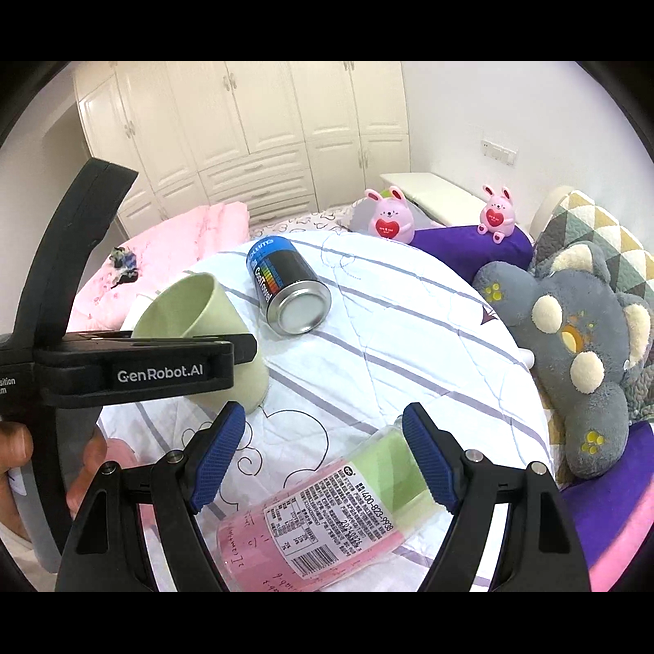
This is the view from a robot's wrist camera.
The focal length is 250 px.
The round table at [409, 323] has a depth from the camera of twenty-four centimetres.
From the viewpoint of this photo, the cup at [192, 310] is eighteen centimetres away.
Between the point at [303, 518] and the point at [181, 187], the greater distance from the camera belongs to the point at [181, 187].
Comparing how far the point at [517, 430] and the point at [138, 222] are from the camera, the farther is the point at [138, 222].
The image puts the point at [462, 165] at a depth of one hundred one centimetres.
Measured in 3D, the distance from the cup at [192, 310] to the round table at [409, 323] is twenty centimetres.
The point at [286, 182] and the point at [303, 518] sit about one hundred ninety-five centimetres from each other.
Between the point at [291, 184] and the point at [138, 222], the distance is one hundred twenty-nine centimetres.
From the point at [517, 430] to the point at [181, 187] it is two hundred eleven centimetres.
